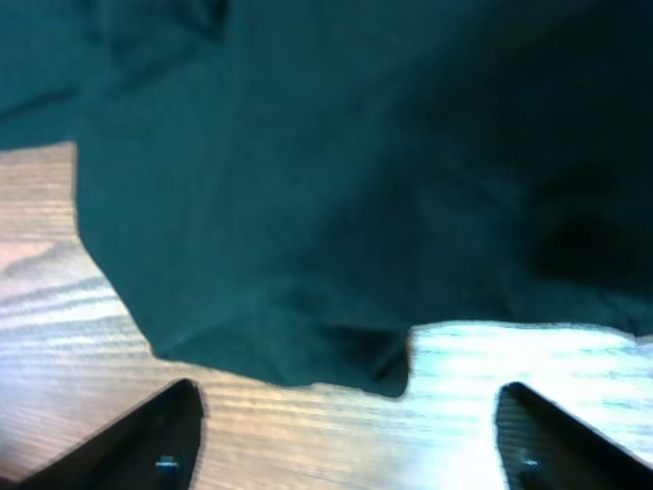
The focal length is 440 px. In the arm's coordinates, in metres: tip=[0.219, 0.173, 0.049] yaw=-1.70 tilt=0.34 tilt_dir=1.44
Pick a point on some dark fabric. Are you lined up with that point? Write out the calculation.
Dark fabric: at (374, 168)
Spot straight below the gripper: (396, 303)
Error right in the image ~ -0.008 m
Error up in the image ~ 0.040 m
Image right, in the arm's axes = (cos(yaw), sin(yaw)) = (cos(-1.70), sin(-1.70)) = (-0.129, -0.992)
Image up, in the arm's axes = (-sin(yaw), cos(yaw)) = (0.992, -0.129)
Move = error right * image right + error up * image up = -0.008 * (-0.129, -0.992) + 0.040 * (0.992, -0.129) = (0.041, 0.003) m
Target = tip + move = (0.219, 0.173) + (0.041, 0.003) = (0.260, 0.176) m
Length of the move = sqrt(0.041**2 + 0.003**2) = 0.041 m
Lined up (within 0.02 m)? 0.041 >= 0.02, so no
